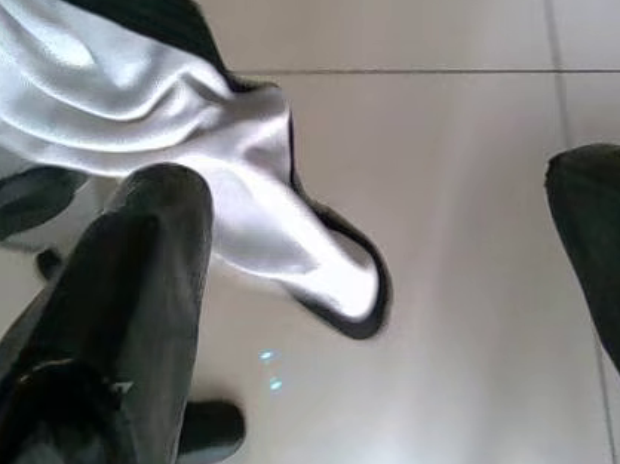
Between the spot at pixel column 602, row 402 and the spot at pixel column 565, row 24, which is nearer the lens?
=> The spot at pixel column 602, row 402.
So which is further, the spot at pixel column 263, row 426 or the spot at pixel column 608, row 273?
=> The spot at pixel column 263, row 426.
am i right that the spot at pixel column 562, row 36 is further from camera than the spot at pixel column 362, row 460
=> Yep.
Let me know the depth of the spot at pixel column 214, row 442.
=> 67.9 centimeters.
For the log: distance between the spot at pixel column 263, row 426 and the spot at pixel column 608, row 273?
=> 66.1 centimeters.
